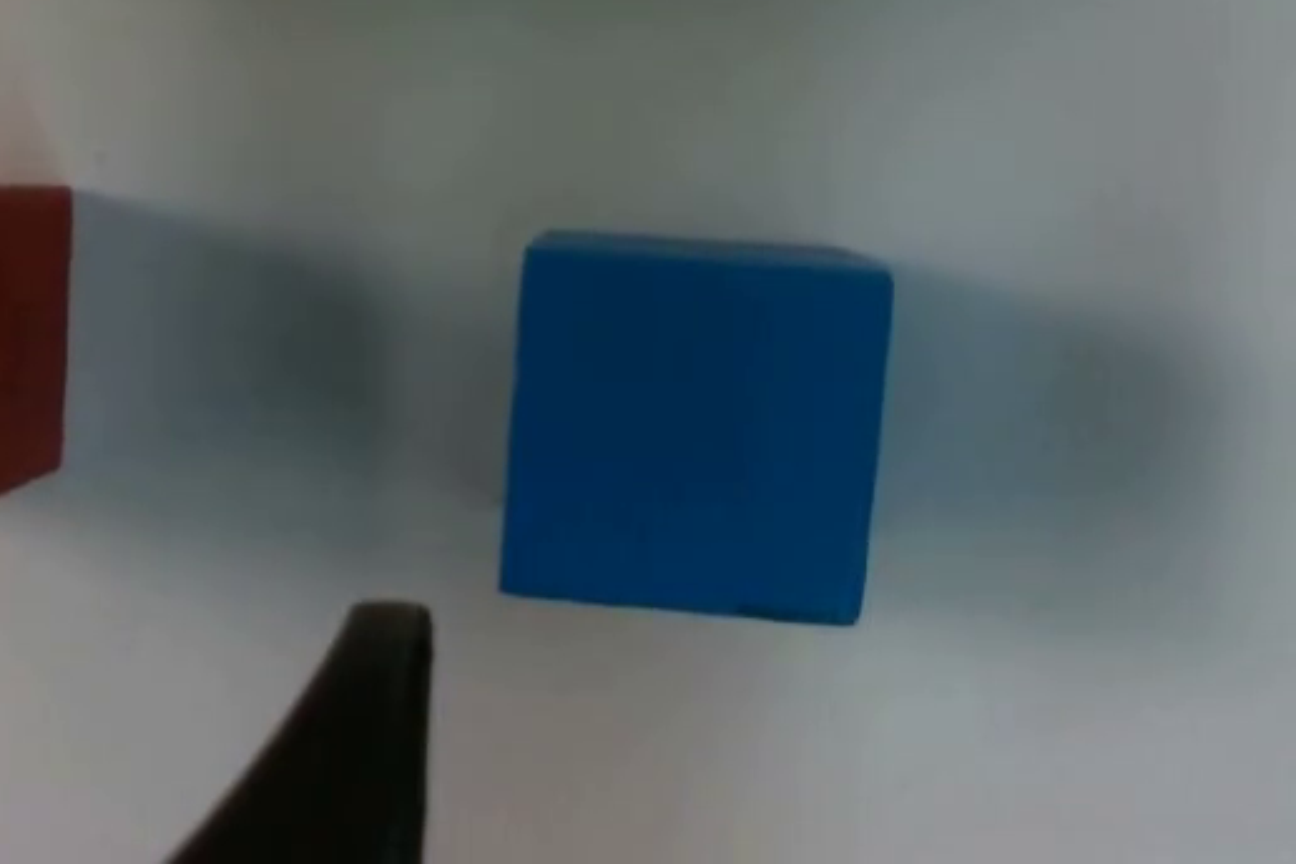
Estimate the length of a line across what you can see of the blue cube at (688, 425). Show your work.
Real size ~ 4.9 cm
Edges: (514, 412), (877, 440)
Apparent size = sqrt((877 - 514)**2 + (440 - 412)**2) = 364 px
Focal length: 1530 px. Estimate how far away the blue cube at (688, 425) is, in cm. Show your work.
Depth = focal length * real size / apparent size = 1530 * 4.9 / 364 = 20.6 cm
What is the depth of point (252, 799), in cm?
8.8
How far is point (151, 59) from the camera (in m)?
0.27
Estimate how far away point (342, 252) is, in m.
0.27
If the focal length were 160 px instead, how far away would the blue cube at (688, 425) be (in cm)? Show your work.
Depth = focal length * real size / apparent size = 160 * 4.9 / 364 = 2.2 cm
